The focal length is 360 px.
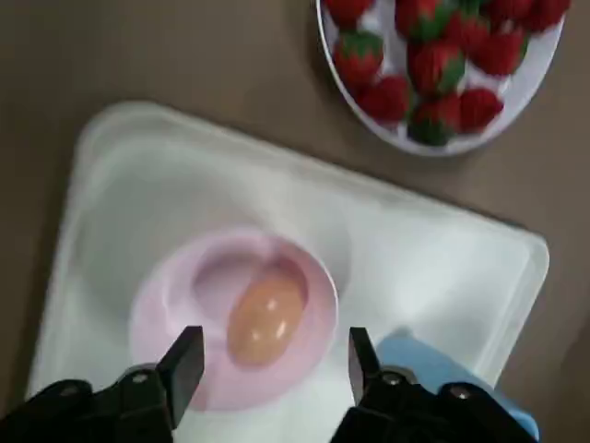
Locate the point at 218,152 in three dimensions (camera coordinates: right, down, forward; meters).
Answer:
(-0.048, -0.045, 0.219)

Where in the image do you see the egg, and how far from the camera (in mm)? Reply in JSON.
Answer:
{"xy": [265, 319], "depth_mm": 210}

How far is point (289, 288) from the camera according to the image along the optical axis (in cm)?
22.3

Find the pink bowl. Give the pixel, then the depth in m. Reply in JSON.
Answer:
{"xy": [165, 286], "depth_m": 0.201}

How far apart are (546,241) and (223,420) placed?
13.01 inches

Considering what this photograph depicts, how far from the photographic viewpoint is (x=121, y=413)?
0.273ft

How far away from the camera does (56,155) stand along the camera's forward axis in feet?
0.641

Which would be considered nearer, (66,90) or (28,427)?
(28,427)

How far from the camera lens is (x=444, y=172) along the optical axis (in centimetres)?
28.0

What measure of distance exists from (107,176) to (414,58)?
0.653ft

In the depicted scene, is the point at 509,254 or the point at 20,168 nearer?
the point at 20,168

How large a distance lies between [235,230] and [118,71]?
10.9cm

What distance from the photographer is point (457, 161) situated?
28.2 cm

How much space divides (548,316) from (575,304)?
37mm

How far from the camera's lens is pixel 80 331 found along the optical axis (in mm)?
221

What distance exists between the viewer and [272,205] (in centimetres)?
24.0

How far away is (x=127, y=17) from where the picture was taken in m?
0.189

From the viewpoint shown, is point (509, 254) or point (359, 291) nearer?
point (359, 291)

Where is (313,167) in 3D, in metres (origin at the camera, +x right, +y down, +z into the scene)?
(0.012, -0.040, 0.241)
